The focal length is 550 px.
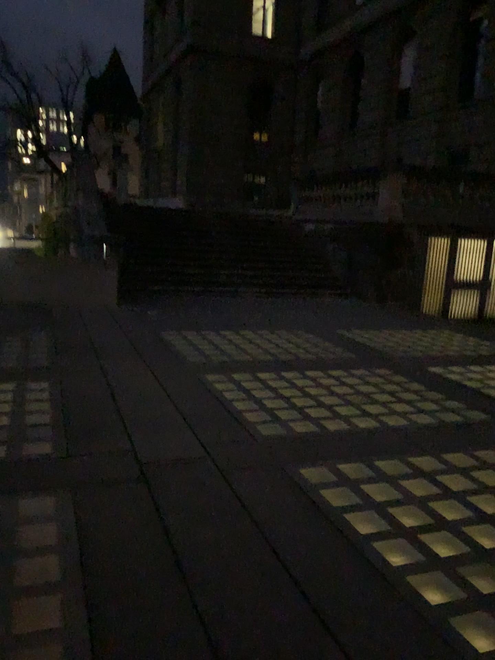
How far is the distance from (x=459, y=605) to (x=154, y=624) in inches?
47.5

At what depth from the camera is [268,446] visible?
3652 millimetres

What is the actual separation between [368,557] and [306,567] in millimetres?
310

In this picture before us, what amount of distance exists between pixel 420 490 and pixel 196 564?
1464mm

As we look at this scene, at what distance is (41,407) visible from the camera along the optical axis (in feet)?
13.4

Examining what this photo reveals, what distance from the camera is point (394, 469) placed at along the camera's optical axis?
3.41 m

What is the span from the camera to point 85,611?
2.01m

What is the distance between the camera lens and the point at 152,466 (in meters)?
3.23

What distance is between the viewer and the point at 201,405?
437cm

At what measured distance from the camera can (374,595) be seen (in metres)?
2.22

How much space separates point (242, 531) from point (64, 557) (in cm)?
81

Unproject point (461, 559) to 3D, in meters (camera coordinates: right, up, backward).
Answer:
(0.98, -1.08, -2.48)

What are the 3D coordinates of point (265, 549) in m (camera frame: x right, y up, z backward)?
(0.09, -1.03, -2.47)

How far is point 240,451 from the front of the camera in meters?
3.54

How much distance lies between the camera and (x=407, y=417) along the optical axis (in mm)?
4320

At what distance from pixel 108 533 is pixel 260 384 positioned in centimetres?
257

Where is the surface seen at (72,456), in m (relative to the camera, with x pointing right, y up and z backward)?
(-1.05, -0.81, -3.30)
